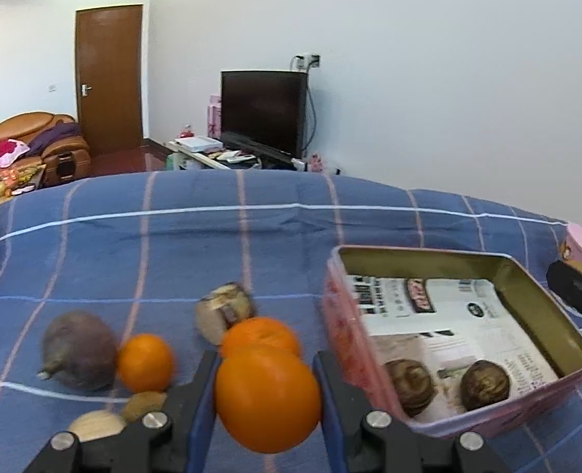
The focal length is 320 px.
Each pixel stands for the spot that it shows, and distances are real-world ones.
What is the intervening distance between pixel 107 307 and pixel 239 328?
121 mm

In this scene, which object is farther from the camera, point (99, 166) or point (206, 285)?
point (99, 166)

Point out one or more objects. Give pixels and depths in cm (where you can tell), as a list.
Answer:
- tin [548, 309]
- orange [268, 398]: 8.5 cm

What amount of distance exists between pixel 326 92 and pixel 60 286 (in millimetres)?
1524

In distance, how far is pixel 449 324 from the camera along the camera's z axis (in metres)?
0.24

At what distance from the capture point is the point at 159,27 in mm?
2869

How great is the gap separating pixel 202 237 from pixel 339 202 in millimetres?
134

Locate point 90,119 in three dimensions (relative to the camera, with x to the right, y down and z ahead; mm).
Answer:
(-2455, -1579, 3216)

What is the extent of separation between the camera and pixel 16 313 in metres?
0.18

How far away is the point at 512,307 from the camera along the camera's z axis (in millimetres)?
259

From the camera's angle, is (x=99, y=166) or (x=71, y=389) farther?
(x=99, y=166)

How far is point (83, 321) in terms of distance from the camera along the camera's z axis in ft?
0.47

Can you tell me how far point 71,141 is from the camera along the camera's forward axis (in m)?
2.45

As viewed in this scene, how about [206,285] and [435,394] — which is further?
[206,285]

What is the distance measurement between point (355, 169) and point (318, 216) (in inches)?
48.68

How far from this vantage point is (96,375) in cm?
12.6

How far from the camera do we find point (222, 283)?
9.88 inches

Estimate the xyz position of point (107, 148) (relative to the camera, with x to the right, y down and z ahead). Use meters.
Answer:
(-2.340, -1.232, 3.521)
